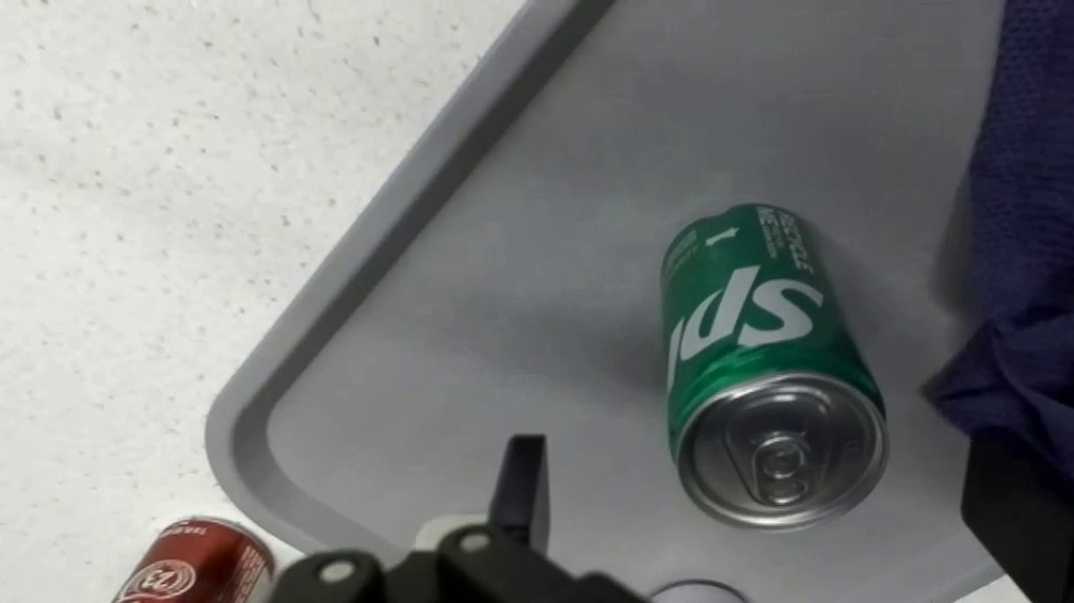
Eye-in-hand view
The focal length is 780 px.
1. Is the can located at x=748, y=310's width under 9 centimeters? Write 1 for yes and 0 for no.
1
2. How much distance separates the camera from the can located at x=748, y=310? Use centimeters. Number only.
20.9
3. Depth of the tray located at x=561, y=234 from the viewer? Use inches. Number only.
11.1
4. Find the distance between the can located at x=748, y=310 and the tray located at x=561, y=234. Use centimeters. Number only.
9.7
